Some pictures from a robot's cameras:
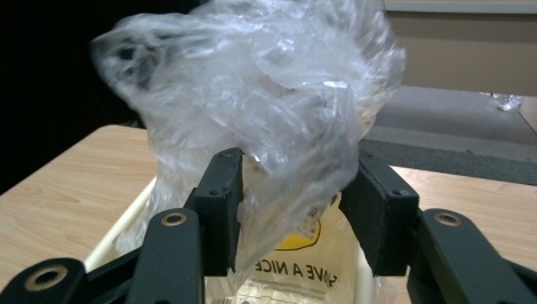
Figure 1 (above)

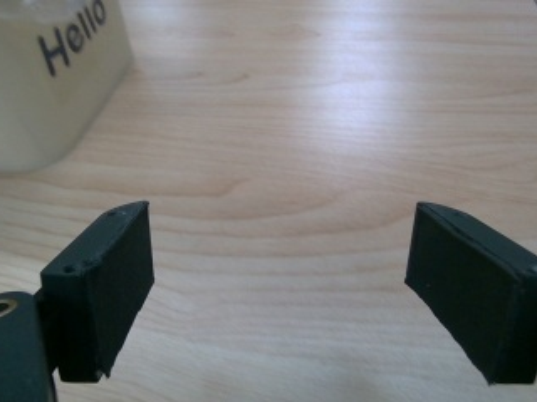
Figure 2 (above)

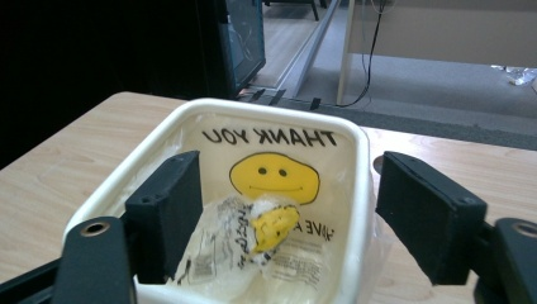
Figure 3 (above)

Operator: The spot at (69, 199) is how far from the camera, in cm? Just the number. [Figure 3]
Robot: 36.1
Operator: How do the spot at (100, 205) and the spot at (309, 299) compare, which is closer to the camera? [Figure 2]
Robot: spot at (309, 299)
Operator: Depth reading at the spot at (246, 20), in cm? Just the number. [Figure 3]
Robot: 166.8
